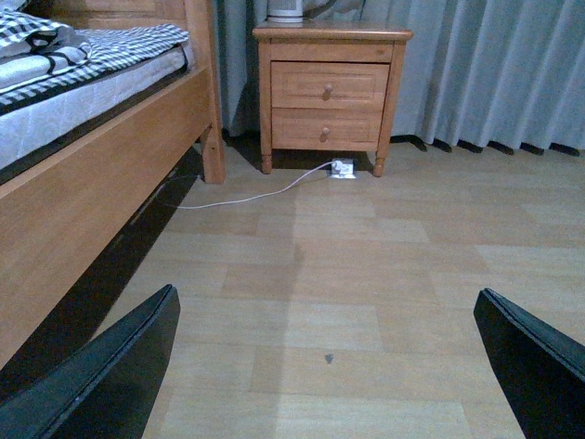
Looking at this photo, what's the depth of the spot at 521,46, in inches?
Around 55.4 inches.

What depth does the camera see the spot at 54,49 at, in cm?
Around 52.8 centimetres.

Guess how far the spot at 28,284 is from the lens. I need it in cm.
Around 42.0 centimetres.

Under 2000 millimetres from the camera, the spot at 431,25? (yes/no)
Yes.

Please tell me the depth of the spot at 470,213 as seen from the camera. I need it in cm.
Around 115.0 centimetres.

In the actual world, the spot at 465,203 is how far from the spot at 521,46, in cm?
Around 70.7 centimetres.

